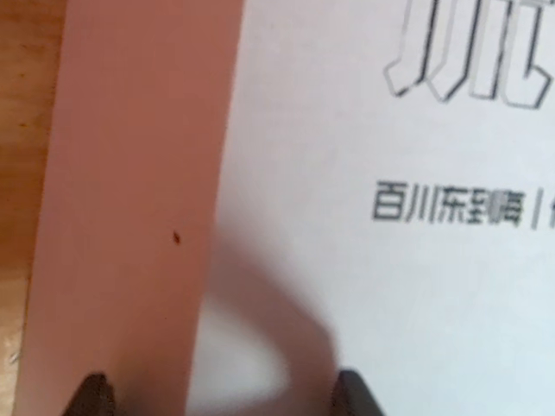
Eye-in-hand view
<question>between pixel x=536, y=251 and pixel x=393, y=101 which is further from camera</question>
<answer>pixel x=536, y=251</answer>
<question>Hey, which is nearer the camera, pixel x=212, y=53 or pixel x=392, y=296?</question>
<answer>pixel x=212, y=53</answer>
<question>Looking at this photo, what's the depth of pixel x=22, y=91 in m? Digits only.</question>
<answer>0.106</answer>
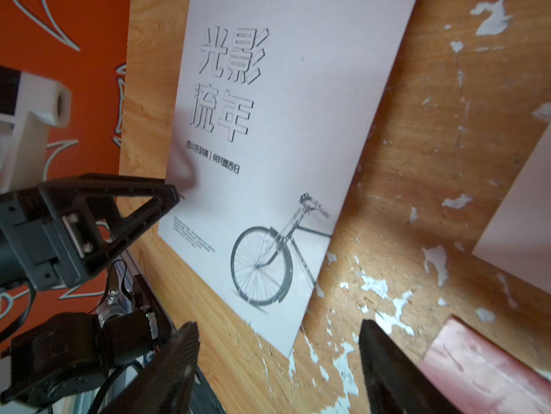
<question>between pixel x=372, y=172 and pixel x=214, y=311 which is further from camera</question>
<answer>pixel x=214, y=311</answer>
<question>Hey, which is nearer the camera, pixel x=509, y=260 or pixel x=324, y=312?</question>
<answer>pixel x=509, y=260</answer>
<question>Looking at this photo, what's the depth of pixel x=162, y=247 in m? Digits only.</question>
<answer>0.363</answer>
